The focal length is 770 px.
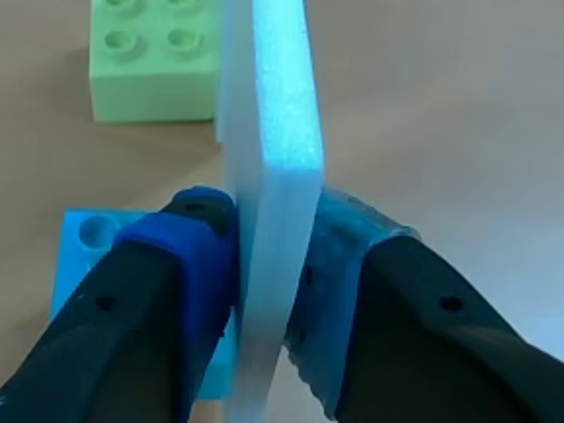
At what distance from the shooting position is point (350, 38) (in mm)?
223

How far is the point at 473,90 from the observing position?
0.718ft

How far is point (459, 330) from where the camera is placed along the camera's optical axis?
0.09 metres

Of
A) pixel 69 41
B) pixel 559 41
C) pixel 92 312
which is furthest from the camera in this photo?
pixel 559 41

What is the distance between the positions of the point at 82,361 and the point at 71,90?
0.13 m

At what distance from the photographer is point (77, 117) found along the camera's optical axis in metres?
0.19

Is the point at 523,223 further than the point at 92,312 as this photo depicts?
Yes

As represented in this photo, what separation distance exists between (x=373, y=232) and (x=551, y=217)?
10.8 centimetres

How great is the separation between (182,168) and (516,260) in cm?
8.3

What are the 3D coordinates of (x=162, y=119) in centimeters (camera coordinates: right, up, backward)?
(-3.1, 2.4, -19.4)

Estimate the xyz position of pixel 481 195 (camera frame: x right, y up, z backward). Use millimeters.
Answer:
(49, 4, -199)

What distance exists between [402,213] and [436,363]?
106 mm

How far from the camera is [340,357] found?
0.354 feet

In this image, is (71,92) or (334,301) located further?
(71,92)

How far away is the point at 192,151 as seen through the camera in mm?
193

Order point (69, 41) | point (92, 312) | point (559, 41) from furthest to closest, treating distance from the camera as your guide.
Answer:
point (559, 41) → point (69, 41) → point (92, 312)

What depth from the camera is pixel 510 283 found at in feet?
0.61

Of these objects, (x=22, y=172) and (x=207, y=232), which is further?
(x=22, y=172)

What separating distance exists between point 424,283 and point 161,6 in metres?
0.12

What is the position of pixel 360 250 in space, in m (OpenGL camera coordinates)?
(0.010, -0.005, -0.103)

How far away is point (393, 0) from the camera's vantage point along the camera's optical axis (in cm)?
23.4

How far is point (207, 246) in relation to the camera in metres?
0.10
